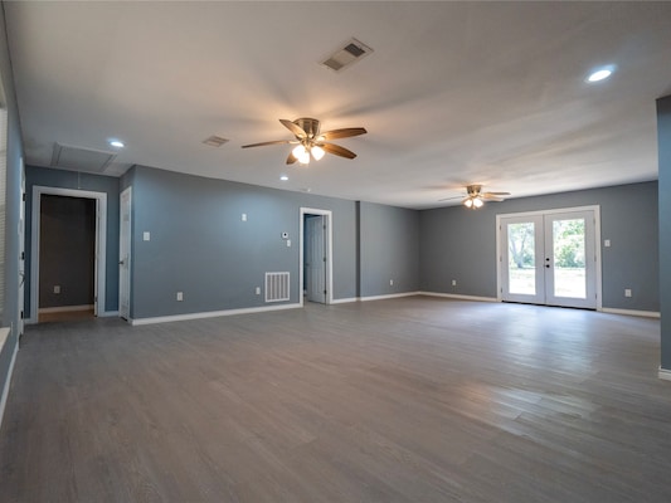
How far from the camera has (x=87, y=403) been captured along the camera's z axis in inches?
93.4

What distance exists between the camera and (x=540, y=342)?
4355 mm

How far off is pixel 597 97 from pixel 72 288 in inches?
327

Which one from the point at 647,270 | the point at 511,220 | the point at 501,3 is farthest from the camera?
the point at 511,220

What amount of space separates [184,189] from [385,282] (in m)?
5.39

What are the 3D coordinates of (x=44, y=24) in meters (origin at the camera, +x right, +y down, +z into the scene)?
(-1.76, -1.37, 1.99)

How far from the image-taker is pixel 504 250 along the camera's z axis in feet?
27.0

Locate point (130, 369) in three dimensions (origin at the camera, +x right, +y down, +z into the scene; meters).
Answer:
(-1.90, 1.09, 3.10)

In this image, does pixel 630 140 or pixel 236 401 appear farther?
pixel 630 140

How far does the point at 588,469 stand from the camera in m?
1.78

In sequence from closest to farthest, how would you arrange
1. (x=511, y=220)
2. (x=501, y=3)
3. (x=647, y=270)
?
(x=501, y=3) < (x=647, y=270) < (x=511, y=220)

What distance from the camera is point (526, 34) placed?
7.11 feet

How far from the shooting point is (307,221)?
27.3ft

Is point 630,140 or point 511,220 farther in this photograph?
point 511,220

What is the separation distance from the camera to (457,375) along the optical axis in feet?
10.1

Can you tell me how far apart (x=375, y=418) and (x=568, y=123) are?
3.41m

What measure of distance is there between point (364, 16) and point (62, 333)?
16.7ft

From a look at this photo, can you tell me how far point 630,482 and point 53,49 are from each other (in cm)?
414

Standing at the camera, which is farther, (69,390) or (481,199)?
(481,199)

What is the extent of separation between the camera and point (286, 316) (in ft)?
19.6

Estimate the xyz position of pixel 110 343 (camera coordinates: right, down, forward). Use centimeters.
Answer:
(-267, 109, 394)

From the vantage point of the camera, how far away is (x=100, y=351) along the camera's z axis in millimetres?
3633

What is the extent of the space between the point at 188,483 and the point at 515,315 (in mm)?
6210
